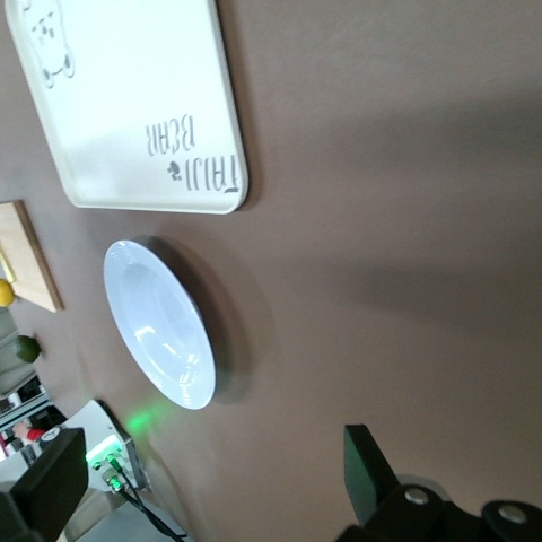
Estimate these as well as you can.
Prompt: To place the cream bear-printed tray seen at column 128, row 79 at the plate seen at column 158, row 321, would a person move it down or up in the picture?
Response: down

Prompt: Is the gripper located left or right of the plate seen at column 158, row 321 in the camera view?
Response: right

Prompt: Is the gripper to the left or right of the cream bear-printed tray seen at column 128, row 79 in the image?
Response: right

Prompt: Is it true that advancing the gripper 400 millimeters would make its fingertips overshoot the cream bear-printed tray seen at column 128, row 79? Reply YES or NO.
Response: YES

